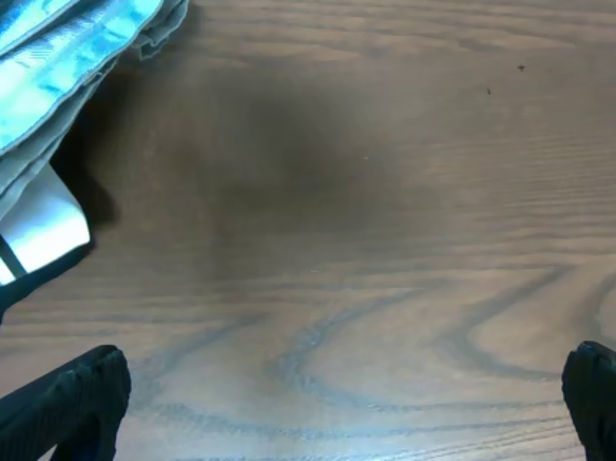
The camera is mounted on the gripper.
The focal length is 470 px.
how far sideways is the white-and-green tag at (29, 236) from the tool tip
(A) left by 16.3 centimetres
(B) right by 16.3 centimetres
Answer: A
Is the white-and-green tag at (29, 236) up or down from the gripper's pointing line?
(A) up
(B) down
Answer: B
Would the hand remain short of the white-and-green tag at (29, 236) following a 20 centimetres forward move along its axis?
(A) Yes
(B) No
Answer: B
